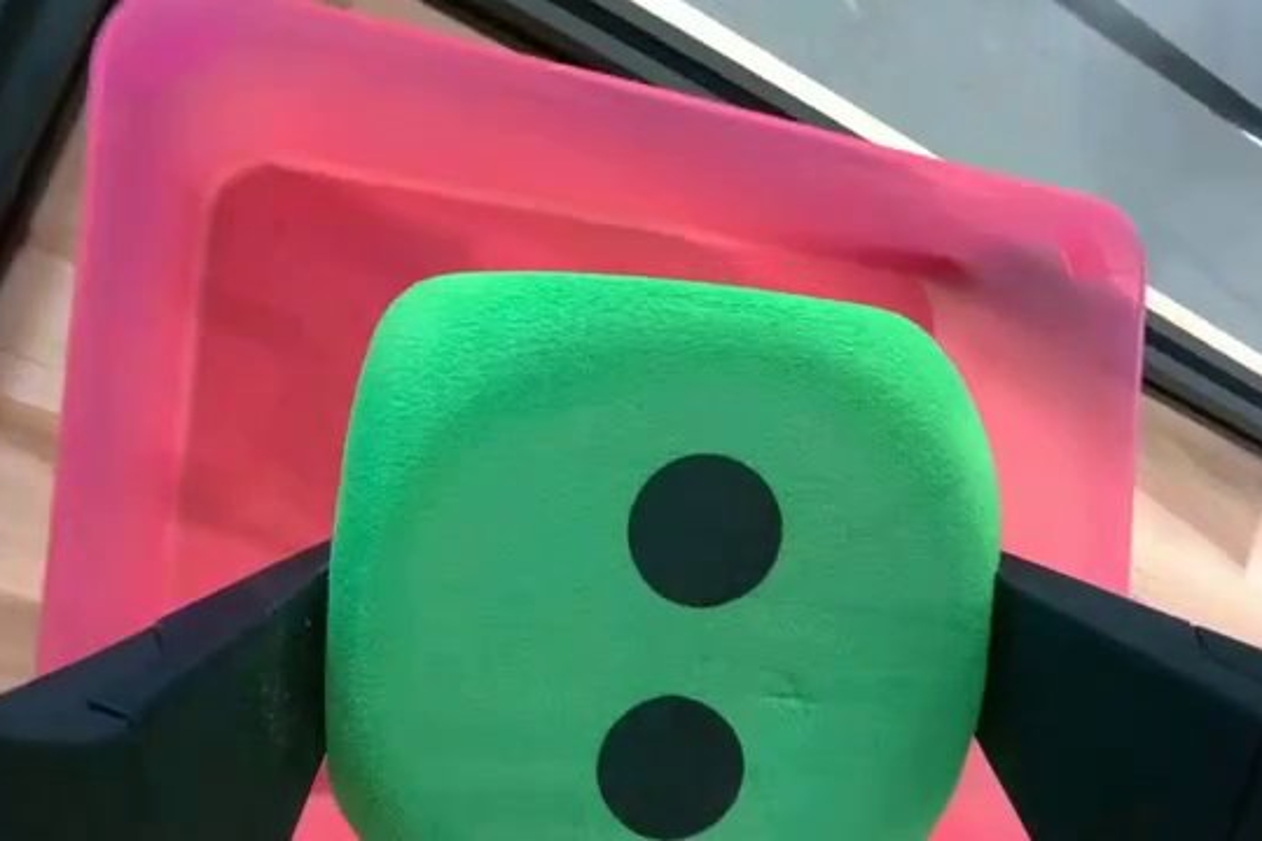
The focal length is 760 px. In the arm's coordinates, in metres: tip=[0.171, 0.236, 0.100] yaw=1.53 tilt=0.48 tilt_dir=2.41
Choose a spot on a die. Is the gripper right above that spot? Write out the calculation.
Die: pixel (660, 617)
Where the gripper would land: (648, 559)
Gap right in the picture ≈ -0.010 m
Gap up in the picture ≈ -0.001 m
Picture right, in the arm's axes = (cos(yaw), sin(yaw)) = (cos(1.53), sin(1.53)) = (0.041, 0.999)
Picture up, in the arm's axes = (-sin(yaw), cos(yaw)) = (-0.999, 0.041)
Move = gap right * picture right + gap up * picture up = -0.010 * (0.041, 0.999) + (-0.001) * (-0.999, 0.041) = (0.001, -0.010) m
Target = tip + move = (0.171, 0.236) + (0.001, -0.010) = (0.172, 0.226) m
Distance to move = sqrt(0.001^2 + (-0.010)^2) = 0.010 m
Lined up (within 0.02 m)? 0.010 < 0.02, so yes
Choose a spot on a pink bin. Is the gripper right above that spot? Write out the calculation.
Pink bin: pixel (178, 281)
Where the gripper would land: (648, 559)
Gap right in the picture ≈ -0.080 m
Gap up in the picture ≈ 0.058 m
Picture right, in the arm's axes = (cos(yaw), sin(yaw)) = (cos(1.53), sin(1.53)) = (0.041, 0.999)
Picture up, in the arm's axes = (-sin(yaw), cos(yaw)) = (-0.999, 0.041)
Move = gap right * picture right + gap up * picture up = -0.080 * (0.041, 0.999) + 0.058 * (-0.999, 0.041) = (-0.061, -0.078) m
Target = tip + move = (0.171, 0.236) + (-0.061, -0.078) = (0.110, 0.158) m
Distance to move = sqrt((-0.061)^2 + (-0.078)^2) = 0.099 m
Lined up (within 0.02 m)? 0.099 >= 0.02, so no
